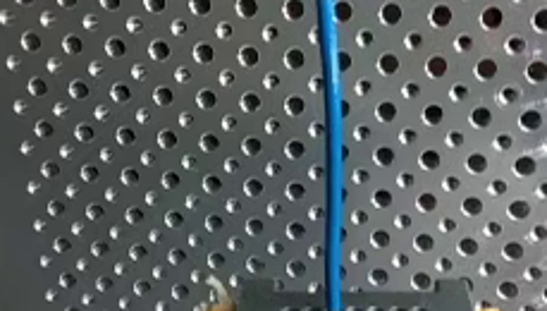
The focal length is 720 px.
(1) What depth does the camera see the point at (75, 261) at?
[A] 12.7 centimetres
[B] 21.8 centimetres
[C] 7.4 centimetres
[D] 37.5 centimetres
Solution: D
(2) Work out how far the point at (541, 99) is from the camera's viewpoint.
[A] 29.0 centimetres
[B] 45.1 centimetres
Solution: A
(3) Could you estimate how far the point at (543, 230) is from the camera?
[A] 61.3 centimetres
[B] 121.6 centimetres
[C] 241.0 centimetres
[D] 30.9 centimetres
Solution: D
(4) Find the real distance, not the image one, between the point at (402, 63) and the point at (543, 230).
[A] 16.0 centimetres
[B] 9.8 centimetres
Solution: B
